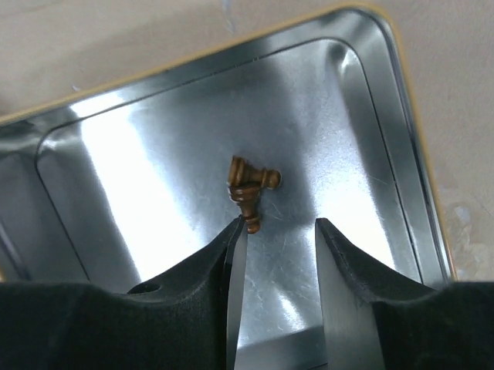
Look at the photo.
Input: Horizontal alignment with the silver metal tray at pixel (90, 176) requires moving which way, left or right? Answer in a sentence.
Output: I'm going with left.
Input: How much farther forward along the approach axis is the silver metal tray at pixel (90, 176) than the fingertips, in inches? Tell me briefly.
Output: 1.4 in.
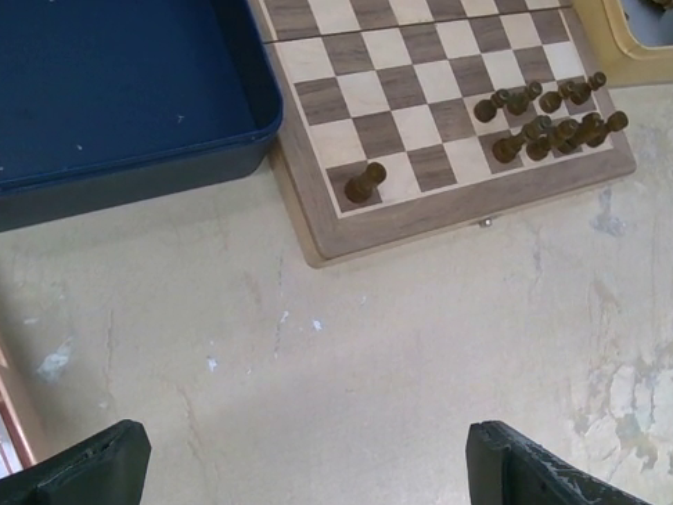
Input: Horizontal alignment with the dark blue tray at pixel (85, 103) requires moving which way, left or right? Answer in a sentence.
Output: I'm going with left.
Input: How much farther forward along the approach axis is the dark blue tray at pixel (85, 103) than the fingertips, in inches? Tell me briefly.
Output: 10.2 in.
